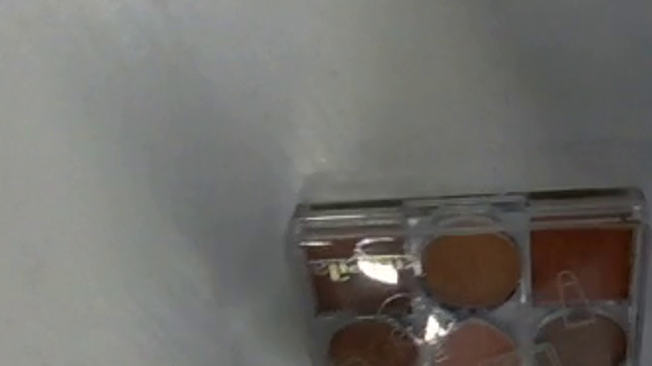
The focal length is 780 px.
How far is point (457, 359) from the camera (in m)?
0.163
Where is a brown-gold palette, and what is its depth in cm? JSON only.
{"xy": [475, 319], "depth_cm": 15.6}
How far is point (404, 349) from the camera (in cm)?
16.1
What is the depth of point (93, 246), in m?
0.154
